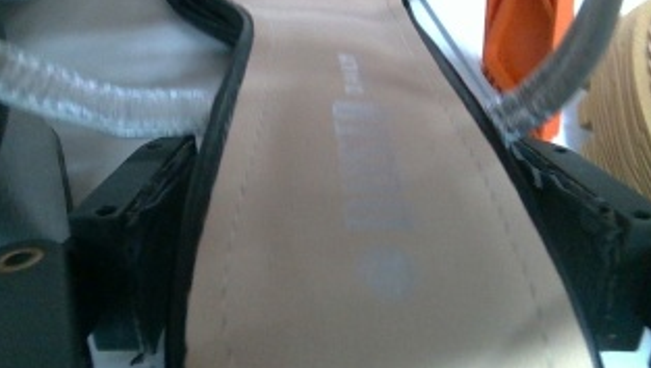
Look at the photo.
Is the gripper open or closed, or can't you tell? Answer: It can't be told from this view.
I want to know how far the point at column 525, row 15 is from the camera. Answer: 13.7 centimetres
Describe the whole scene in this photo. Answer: A wide beige panel with stitched sides, dark edging and faint pale lettering fills the middle of the view. Black mechanical parts sit on both sides of it, and a grey, braided-looking cord or tube appears at the upper left and upper right. Behind it are a bright orange object and a tan object with a ridged edge at the right, with grey and white surfaces at the left.
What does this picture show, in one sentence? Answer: It shows a close-up of a beige stitched panel with dark edging and faded lettering, flanked by black mechanical parts, with orange and tan objects behind it at the right.
Give the depth of point column 433, row 263 relative to the camera. Answer: 6.6 centimetres
Give me the range from the camera to point column 196, row 227. Answer: 6.8 centimetres
